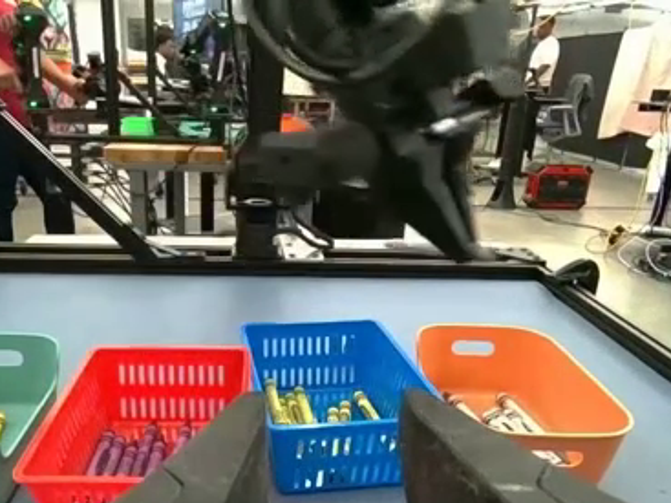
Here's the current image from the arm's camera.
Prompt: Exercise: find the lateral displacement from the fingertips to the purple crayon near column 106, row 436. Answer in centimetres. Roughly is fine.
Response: Left: 12 cm

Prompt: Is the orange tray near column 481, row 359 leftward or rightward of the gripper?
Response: Right

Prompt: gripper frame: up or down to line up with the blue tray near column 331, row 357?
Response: Down

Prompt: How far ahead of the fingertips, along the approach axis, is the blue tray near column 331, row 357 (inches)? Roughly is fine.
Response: Around 14 in

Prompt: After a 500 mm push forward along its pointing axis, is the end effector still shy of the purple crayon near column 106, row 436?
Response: No

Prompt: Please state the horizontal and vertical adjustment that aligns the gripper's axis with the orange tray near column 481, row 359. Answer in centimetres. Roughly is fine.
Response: Right: 15 cm, down: 13 cm

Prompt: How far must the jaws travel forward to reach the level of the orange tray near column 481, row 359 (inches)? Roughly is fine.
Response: Around 13 in

